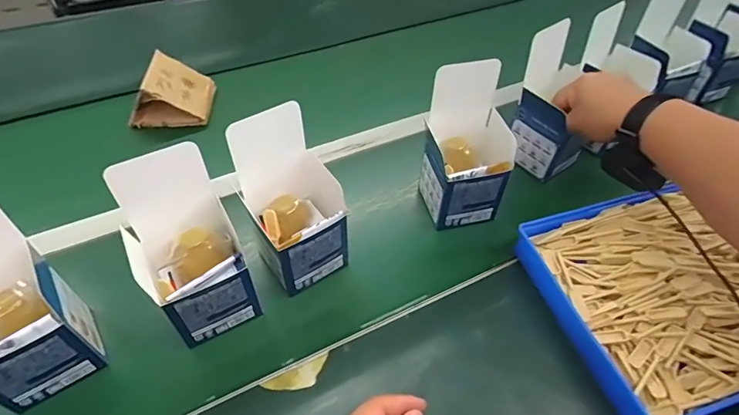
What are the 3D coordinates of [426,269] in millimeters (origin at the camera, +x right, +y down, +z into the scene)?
(70, 76, 539)

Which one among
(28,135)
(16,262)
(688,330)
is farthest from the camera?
(28,135)

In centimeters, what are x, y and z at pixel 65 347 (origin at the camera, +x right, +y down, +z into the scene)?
(-26.9, 12.4, 38.7)

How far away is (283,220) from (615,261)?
375 mm

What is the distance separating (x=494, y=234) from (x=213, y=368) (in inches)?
14.28

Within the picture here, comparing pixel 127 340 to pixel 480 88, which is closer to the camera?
pixel 127 340

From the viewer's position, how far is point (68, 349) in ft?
1.278

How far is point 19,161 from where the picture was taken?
698 mm

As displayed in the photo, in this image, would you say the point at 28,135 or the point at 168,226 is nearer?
the point at 168,226

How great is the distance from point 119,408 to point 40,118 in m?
0.509

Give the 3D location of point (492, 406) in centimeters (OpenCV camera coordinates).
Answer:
(11.8, 19.1, 42.1)

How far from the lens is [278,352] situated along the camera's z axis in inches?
18.89

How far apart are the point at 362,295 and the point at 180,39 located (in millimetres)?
787

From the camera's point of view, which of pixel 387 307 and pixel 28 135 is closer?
pixel 387 307

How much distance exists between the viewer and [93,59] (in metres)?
0.919

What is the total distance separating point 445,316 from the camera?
476 mm

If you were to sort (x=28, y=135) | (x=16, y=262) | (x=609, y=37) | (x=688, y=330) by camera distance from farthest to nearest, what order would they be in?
(x=28, y=135), (x=609, y=37), (x=688, y=330), (x=16, y=262)

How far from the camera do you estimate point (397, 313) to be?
1.569 feet

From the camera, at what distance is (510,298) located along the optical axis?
0.507 m

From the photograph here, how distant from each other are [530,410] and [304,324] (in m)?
0.250

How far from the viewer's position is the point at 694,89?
0.728 m

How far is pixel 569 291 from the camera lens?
0.471 m

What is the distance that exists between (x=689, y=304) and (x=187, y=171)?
0.513 m
